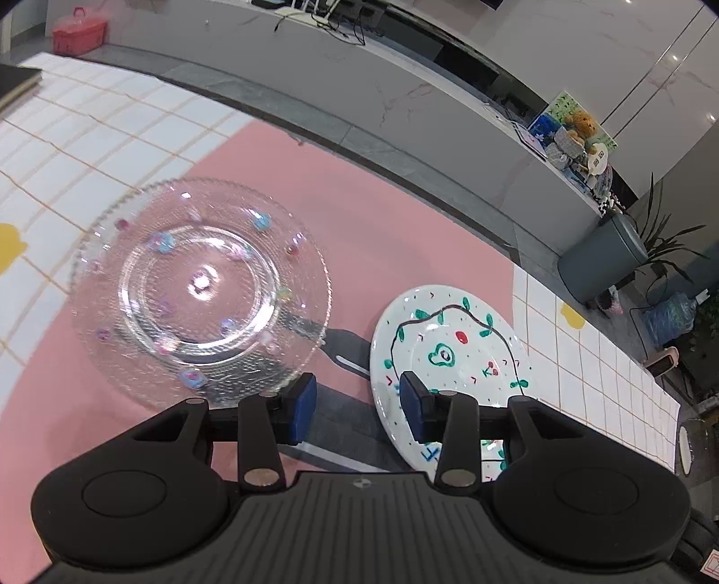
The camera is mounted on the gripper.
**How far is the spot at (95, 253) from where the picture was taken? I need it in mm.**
It's about 152 millimetres away.

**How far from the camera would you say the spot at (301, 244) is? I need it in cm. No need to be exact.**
22 centimetres, roughly.

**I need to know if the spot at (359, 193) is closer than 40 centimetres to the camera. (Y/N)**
Y

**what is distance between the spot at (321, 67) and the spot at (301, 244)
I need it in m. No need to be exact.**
Looks like 1.13 metres.

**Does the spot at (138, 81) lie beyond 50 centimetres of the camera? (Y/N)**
N

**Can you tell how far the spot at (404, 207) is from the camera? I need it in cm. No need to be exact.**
29 centimetres, roughly.

